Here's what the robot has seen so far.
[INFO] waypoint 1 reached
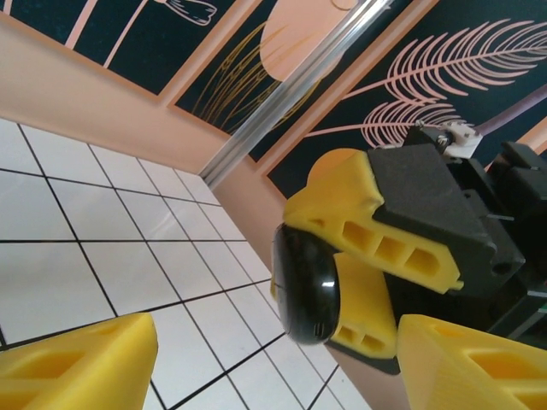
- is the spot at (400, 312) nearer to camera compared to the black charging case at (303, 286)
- No
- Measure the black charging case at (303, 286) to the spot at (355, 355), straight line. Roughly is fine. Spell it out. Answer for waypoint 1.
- Three inches
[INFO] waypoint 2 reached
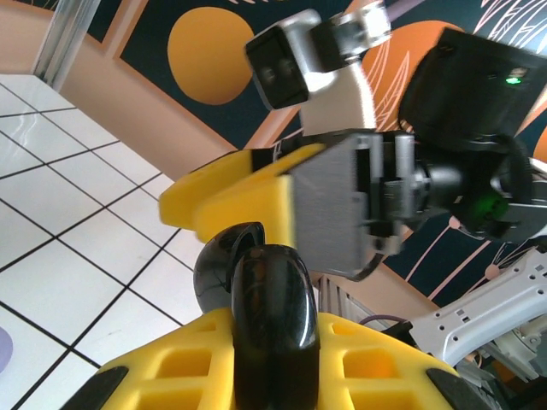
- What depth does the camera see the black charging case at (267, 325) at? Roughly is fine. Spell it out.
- Three inches
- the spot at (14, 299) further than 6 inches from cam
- Yes
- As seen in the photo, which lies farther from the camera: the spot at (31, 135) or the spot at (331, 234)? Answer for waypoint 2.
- The spot at (31, 135)
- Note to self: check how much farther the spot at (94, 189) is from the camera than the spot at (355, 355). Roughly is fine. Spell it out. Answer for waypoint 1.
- Twelve inches
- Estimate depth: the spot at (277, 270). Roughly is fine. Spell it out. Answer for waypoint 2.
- Three inches
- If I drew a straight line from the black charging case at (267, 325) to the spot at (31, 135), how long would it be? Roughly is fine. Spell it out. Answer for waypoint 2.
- Twenty-three inches
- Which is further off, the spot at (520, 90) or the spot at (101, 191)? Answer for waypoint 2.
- The spot at (101, 191)
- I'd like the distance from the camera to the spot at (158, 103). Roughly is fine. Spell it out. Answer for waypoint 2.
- Twenty-seven inches
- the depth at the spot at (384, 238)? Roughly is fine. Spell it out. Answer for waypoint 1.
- Five inches
